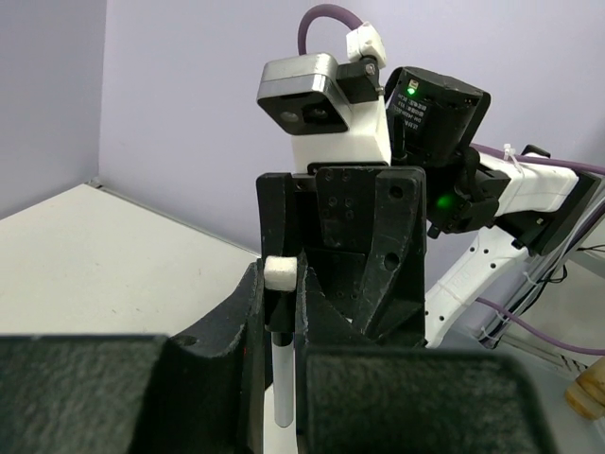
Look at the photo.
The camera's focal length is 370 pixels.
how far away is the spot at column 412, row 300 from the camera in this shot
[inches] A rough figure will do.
8 in
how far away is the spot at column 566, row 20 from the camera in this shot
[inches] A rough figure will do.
23 in
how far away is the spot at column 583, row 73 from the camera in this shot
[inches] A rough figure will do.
24 in
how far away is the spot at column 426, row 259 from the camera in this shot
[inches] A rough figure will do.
32 in
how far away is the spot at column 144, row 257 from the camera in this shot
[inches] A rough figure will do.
28 in
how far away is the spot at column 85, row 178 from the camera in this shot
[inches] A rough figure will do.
34 in
